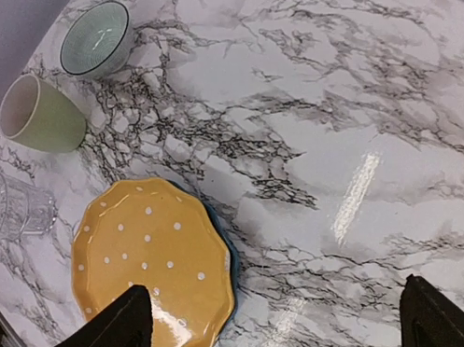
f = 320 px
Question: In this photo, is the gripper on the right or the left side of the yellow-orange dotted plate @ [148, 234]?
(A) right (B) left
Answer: (A)

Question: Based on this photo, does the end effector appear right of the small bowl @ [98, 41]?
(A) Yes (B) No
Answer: (A)

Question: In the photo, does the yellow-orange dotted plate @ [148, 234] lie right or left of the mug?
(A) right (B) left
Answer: (A)

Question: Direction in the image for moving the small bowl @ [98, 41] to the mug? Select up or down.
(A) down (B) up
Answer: (A)

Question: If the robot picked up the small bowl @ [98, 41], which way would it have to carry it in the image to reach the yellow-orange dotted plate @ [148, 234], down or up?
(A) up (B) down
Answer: (B)

